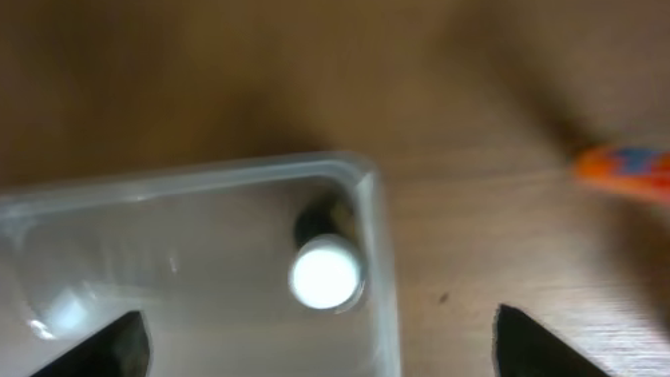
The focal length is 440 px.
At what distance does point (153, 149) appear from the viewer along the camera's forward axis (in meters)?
0.324

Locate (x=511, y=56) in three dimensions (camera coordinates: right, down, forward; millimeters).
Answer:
(117, -88, 295)

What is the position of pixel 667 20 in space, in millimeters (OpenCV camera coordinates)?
(210, -107, 285)

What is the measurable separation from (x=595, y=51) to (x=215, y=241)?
29.4 cm

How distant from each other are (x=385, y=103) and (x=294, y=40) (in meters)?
0.079

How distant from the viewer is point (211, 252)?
0.329 m

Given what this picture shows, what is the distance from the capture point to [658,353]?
311mm

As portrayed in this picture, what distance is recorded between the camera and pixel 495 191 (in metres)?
0.306

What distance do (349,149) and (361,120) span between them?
0.022 metres

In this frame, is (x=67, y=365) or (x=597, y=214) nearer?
(x=67, y=365)

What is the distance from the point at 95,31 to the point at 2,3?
0.281ft

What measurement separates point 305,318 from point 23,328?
246mm

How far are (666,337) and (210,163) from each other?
1.110 ft

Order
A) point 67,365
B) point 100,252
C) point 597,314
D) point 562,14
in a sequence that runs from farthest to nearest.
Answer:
1. point 100,252
2. point 597,314
3. point 562,14
4. point 67,365

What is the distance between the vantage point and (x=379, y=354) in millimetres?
328

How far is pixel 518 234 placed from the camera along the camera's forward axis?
30.9 centimetres

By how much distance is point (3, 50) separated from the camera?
326 millimetres

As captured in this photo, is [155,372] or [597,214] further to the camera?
[155,372]

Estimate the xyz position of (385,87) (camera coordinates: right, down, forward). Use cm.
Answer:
(3.5, -7.1, 30.4)

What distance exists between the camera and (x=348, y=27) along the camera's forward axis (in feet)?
0.990

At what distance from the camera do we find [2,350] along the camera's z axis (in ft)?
1.174

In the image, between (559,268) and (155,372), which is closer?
(559,268)

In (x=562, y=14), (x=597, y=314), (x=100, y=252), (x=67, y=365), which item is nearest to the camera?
(x=67, y=365)
